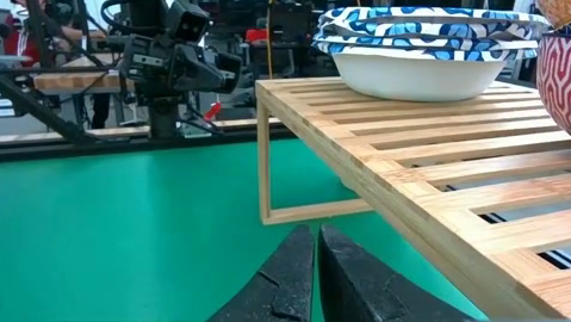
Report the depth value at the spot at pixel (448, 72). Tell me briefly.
The estimated depth of the spot at pixel (448, 72) from the camera is 10.8 inches.
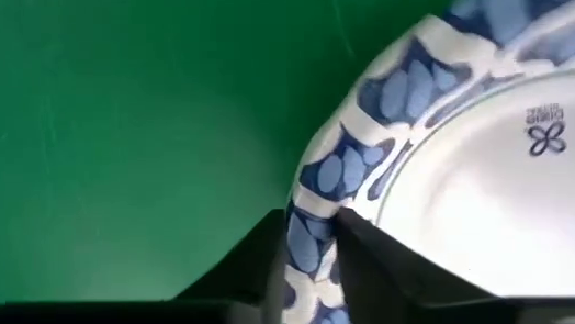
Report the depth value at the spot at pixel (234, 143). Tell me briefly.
The estimated depth of the spot at pixel (234, 143) from the camera is 4.8 inches.
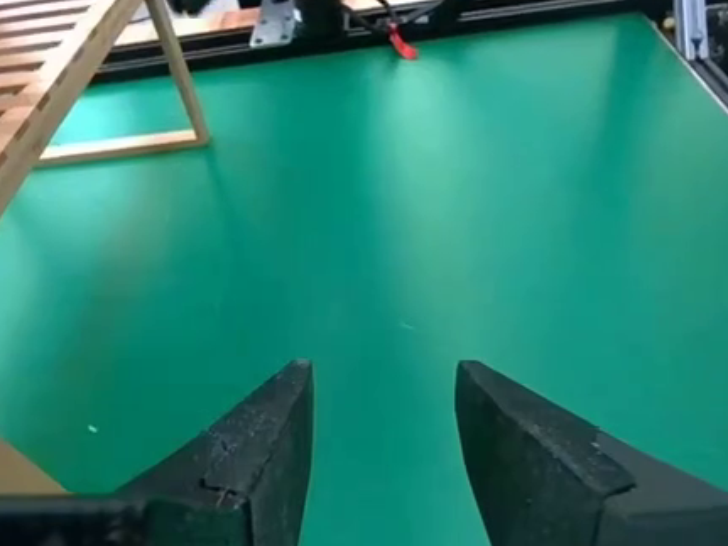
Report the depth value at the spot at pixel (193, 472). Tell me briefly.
The estimated depth of the spot at pixel (193, 472) from the camera is 2.4 inches.
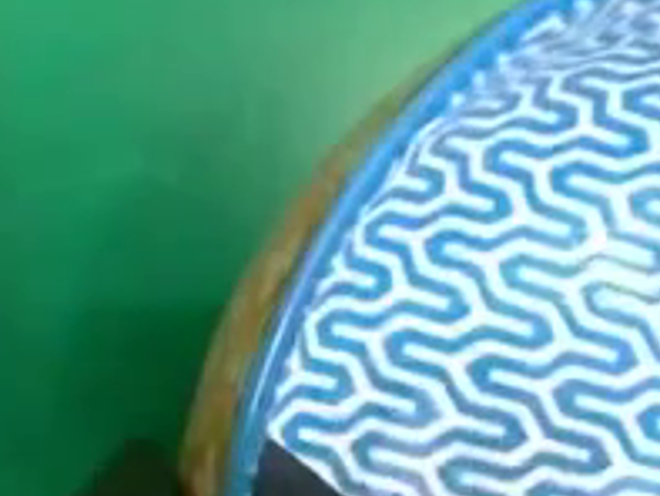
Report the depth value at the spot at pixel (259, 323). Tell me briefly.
The estimated depth of the spot at pixel (259, 323) from the camera is 3.8 inches.
